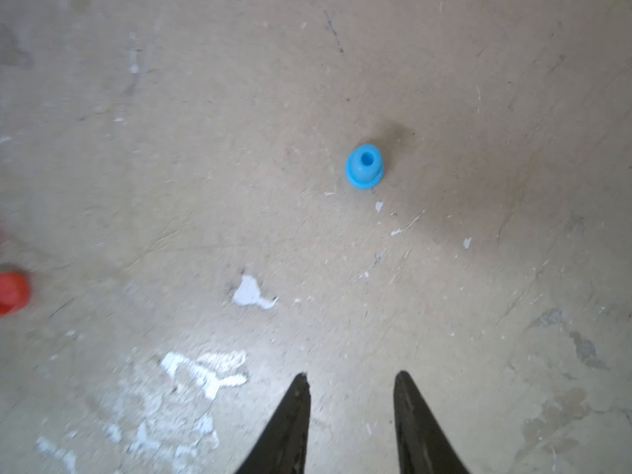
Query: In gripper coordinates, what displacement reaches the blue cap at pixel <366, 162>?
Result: Right: 0.8 centimetres, then up: 5.3 centimetres, then forward: 10.1 centimetres
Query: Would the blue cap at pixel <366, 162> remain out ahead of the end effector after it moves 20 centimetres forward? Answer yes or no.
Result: No
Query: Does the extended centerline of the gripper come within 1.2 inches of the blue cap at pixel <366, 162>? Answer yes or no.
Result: No
